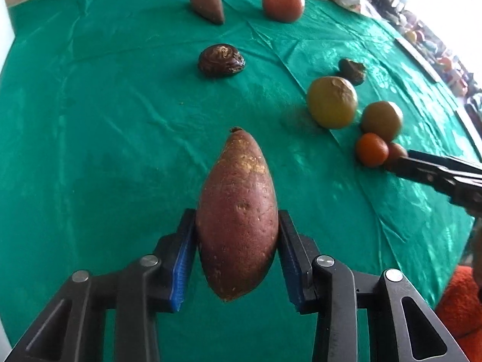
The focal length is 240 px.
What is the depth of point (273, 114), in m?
0.21
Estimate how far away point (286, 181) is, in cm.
18.1
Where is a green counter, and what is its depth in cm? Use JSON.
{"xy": [104, 131], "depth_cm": 16.5}
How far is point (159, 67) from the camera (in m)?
0.21
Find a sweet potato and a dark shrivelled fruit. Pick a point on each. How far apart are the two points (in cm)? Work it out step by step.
Sweet potato: pixel (238, 212), depth ≈ 9.4 cm
Dark shrivelled fruit: pixel (222, 61), depth ≈ 20.9 cm
Offset in the image plane ≈ 11.1 cm
Depth offset = 20.9 − 9.4 = 11.5 cm
Straight-line distance = √(offset in the image plane² + depth offset²) = √(11.1² + 11.5²) = 16.0 cm
